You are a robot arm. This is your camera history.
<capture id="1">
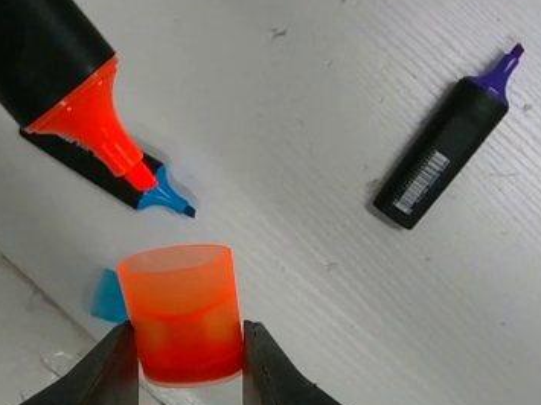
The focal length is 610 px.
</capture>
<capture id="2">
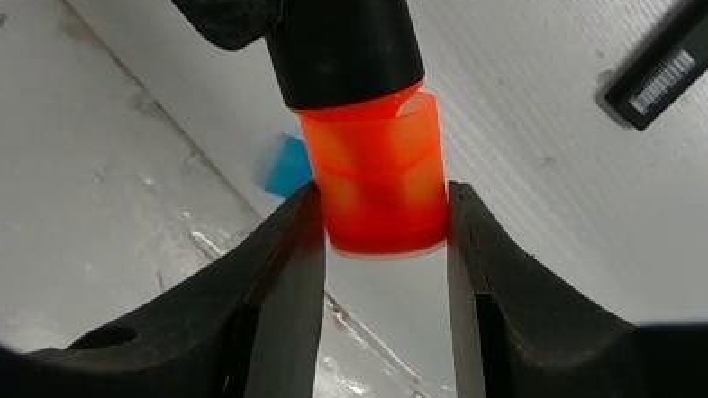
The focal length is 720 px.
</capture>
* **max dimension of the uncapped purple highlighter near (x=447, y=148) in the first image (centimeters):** 10.0
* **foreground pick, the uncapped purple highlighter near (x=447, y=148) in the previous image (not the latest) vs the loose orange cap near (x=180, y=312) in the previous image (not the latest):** loose orange cap
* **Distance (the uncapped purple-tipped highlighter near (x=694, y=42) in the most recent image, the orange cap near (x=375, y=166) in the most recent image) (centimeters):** 21.8
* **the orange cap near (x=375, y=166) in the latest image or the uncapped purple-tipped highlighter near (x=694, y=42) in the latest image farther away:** uncapped purple-tipped highlighter
